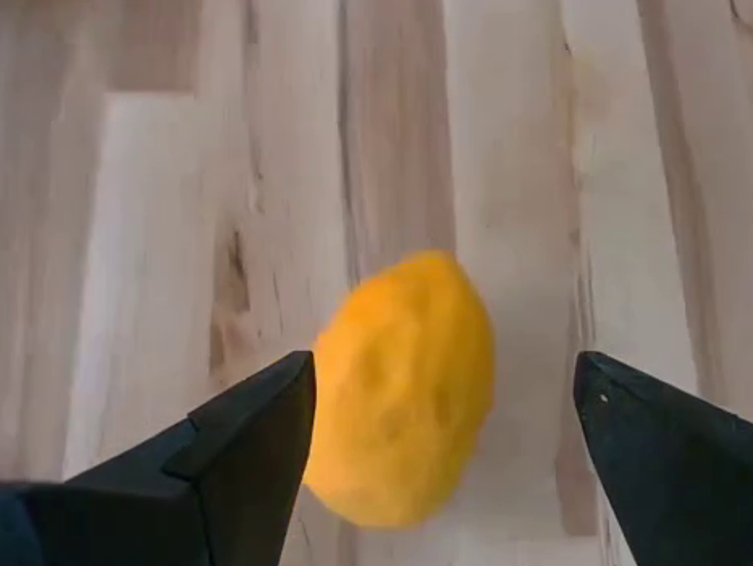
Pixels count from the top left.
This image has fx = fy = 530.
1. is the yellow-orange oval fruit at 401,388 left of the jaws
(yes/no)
yes
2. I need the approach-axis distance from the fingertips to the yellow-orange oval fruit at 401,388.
About 0.018 metres along the axis.
